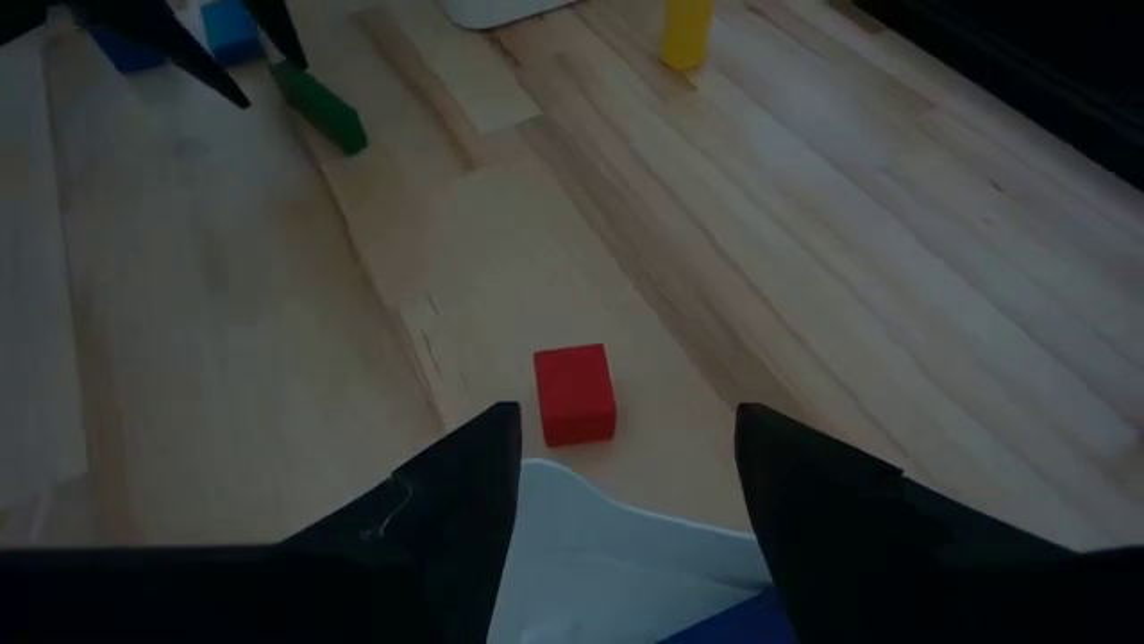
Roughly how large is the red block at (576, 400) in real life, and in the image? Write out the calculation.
True span ≈ 3.9 cm
Opposite edges: (569, 347), (582, 441)
Apparent span = √((582 − 569)² + (441 − 347)²) = 95 px
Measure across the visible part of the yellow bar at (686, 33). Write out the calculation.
True span ≈ 2.7 cm
Opposite edges: (663, 32), (706, 35)
Apparent span = √((706 − 663)² + (35 − 32)²) = 43 px
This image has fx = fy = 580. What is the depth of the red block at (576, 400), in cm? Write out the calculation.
Depth = focal length × true span ÷ apparent span = 580 × 3.9 ÷ 95 = 23.8 cm
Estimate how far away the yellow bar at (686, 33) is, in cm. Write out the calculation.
Depth = focal length × true span ÷ apparent span = 580 × 2.7 ÷ 43 = 36.4 cm
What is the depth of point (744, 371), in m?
0.259
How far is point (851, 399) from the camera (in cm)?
25.0
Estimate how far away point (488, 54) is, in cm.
39.3
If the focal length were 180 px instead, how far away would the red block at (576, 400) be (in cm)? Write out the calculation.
Depth = focal length × true span ÷ apparent span = 180 × 3.9 ÷ 95 = 7.4 cm
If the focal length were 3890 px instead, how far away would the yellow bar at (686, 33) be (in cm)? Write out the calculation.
Depth = focal length × true span ÷ apparent span = 3890 × 2.7 ÷ 43 = 244.3 cm
